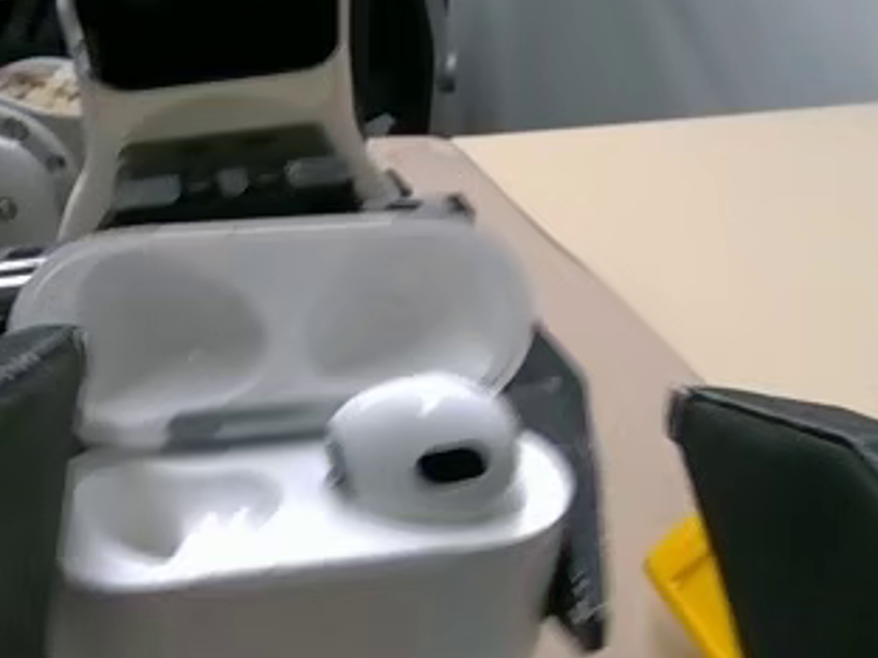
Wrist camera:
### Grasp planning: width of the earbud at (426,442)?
1.8 centimeters.

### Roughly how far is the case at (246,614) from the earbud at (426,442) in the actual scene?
2.3 centimeters.

